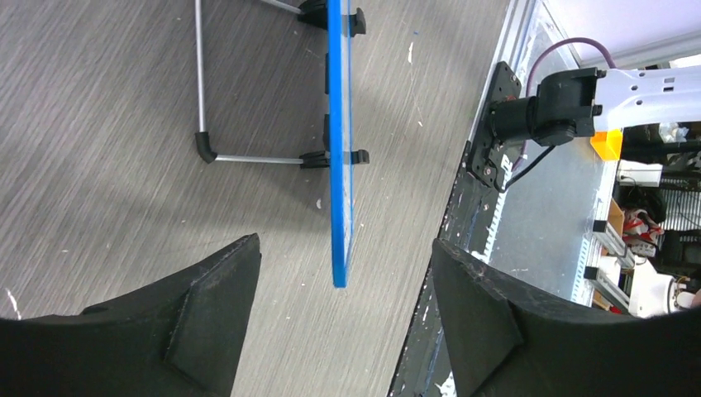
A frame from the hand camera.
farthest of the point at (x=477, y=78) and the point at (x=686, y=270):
The point at (x=686, y=270).
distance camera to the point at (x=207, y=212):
30.3 centimeters.
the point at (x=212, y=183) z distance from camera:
30.5 centimeters.
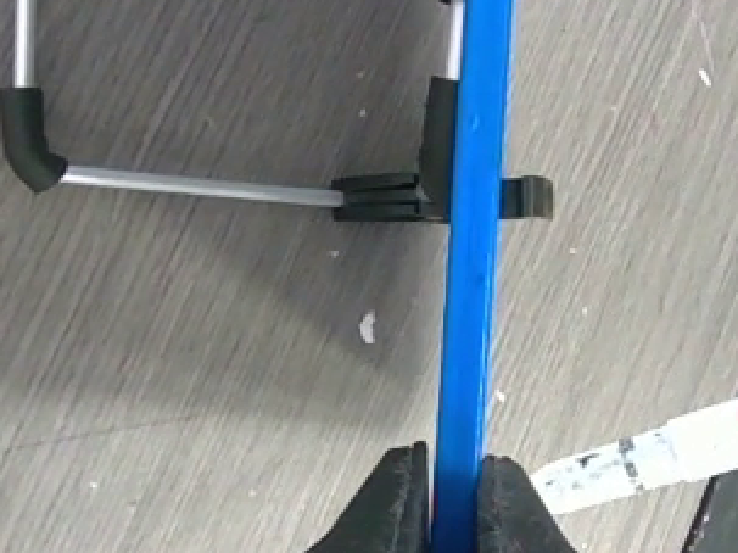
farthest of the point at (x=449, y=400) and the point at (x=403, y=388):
The point at (x=403, y=388).
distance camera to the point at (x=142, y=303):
30.1 centimeters.
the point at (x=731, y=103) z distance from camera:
43.2 centimeters.
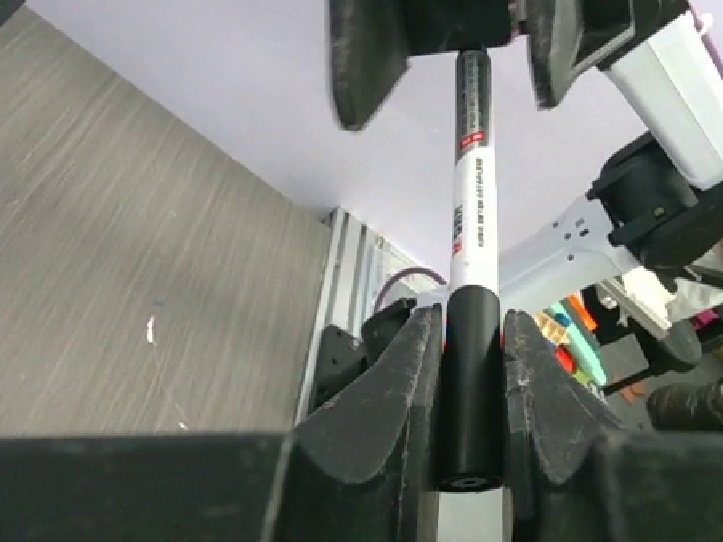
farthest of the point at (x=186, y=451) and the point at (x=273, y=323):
The point at (x=273, y=323).
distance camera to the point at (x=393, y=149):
87.0 centimeters.
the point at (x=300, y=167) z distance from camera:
89.8 centimeters.
